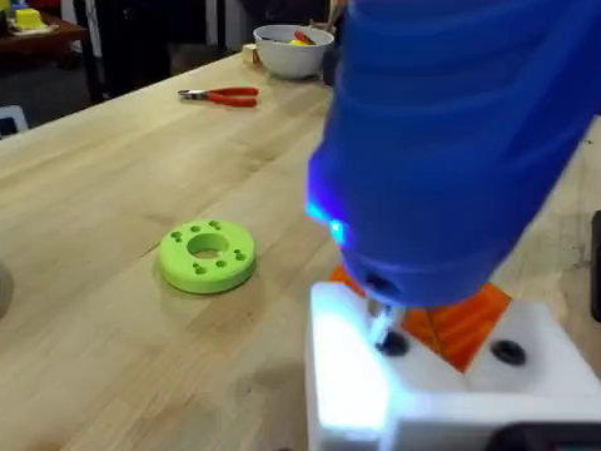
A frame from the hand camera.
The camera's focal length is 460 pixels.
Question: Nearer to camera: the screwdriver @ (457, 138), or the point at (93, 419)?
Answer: the screwdriver @ (457, 138)

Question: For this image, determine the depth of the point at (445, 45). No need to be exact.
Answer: ~8 cm

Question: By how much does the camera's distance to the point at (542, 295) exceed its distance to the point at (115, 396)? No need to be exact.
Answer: ~12 cm

